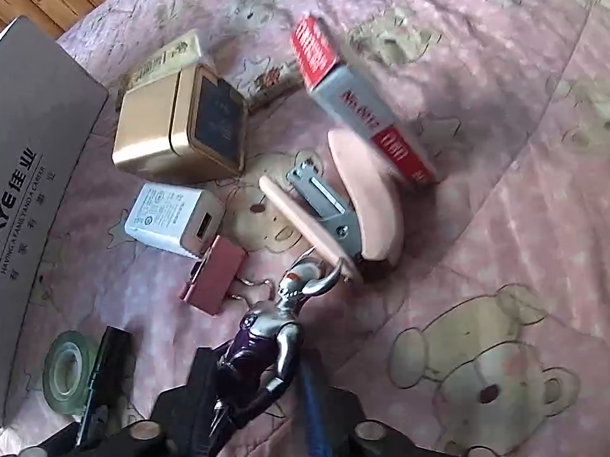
If a vertical line is drawn on the image halfway between the pink stapler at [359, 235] and the white charger, is the pink stapler to its left or right? Answer: Right
If this image were projected onto a thin translucent screen, which side of the white charger would the pink stapler seem to be on, right or left, to someone standing behind the screen? Answer: Left
